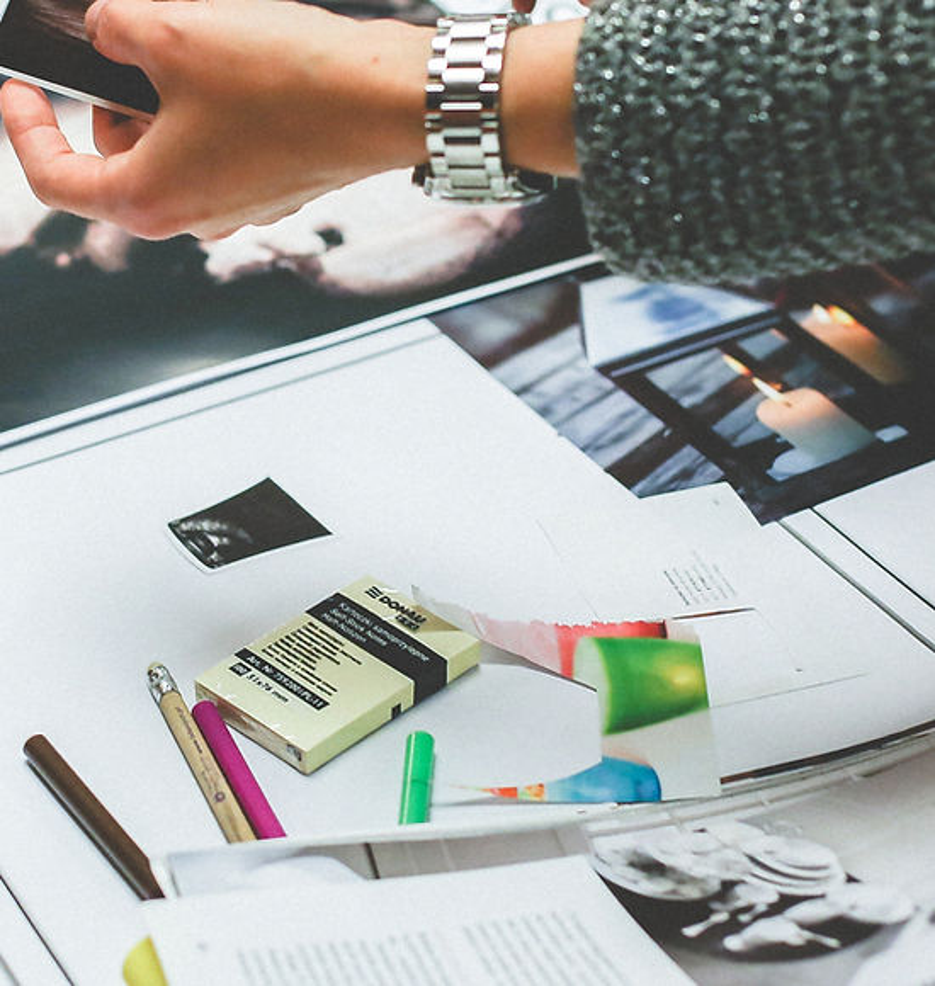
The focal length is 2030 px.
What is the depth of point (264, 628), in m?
0.762
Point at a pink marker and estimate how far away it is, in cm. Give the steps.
Location: (237, 770)
Endpoints: (199, 702), (274, 837)
Apparent size = sqrt((274 - 199)^2 + (837 - 702)^2) = 154 px
Physical size ≈ 5.3 cm
Distance = focal length * physical size / apparent size = 2030 * 5.3 / 154 = 69.9 cm
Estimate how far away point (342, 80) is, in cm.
68.1
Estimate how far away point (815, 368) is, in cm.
92.4
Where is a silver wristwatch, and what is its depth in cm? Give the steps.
Location: (470, 116)
Endpoints: (463, 16), (476, 203)
Apparent size = sqrt((476 - 463)^2 + (203 - 16)^2) = 187 px
Physical size ≈ 6.3 cm
Distance = focal length * physical size / apparent size = 2030 * 6.3 / 187 = 68.4 cm
